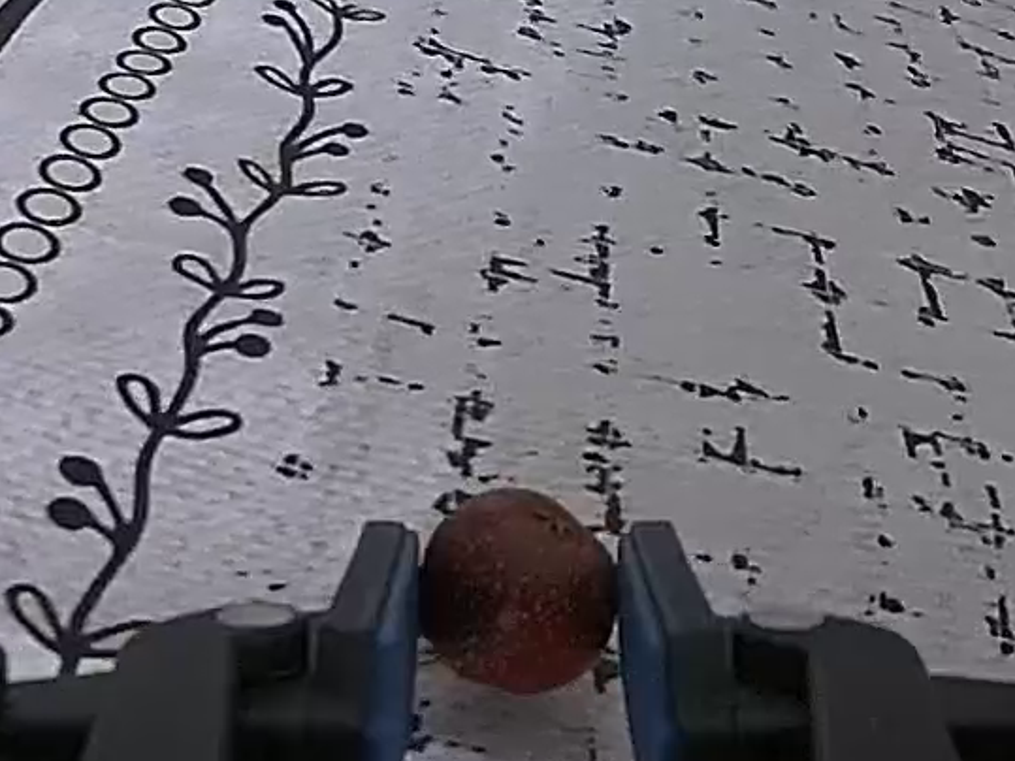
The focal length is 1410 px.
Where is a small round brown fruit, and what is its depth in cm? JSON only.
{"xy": [513, 567], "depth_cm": 13.7}
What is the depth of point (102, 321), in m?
0.20
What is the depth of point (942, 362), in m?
0.25
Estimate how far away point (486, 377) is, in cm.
21.6
